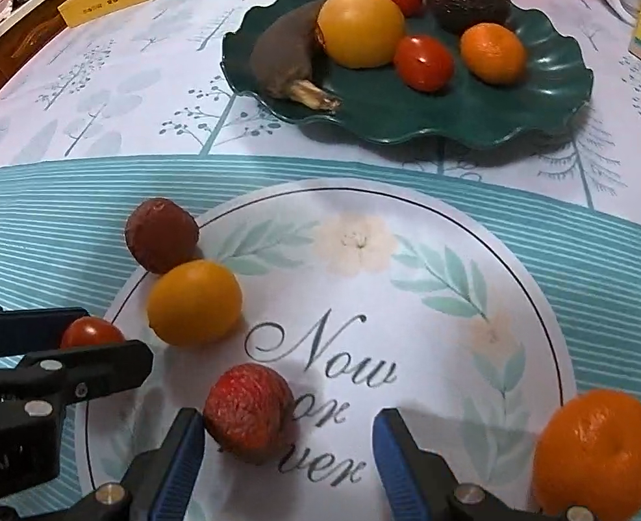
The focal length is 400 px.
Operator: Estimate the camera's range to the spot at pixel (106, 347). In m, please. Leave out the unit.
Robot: 0.122
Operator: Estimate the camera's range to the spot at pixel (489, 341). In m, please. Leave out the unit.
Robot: 0.137
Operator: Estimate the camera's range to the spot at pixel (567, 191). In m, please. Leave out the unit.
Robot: 0.170
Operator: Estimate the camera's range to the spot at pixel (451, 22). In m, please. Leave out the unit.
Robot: 0.232
